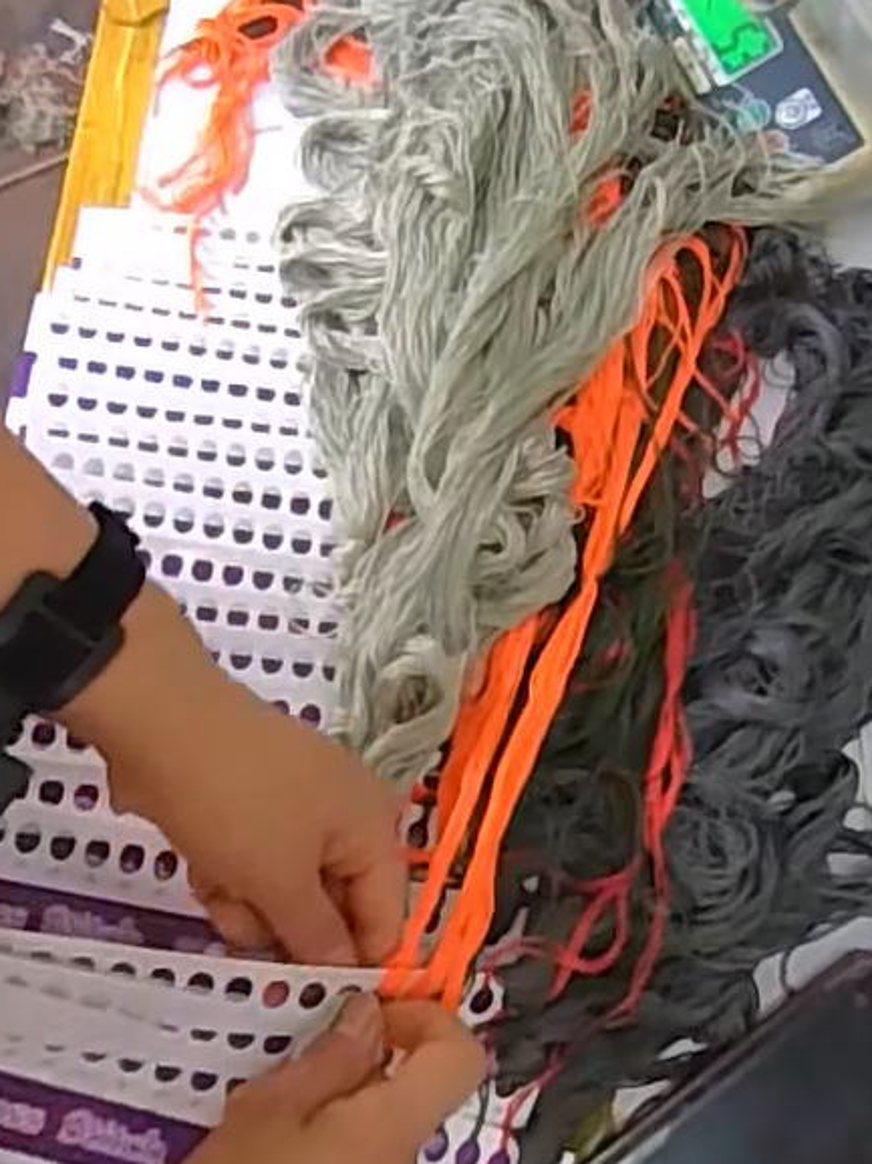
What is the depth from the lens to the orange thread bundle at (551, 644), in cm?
55.5
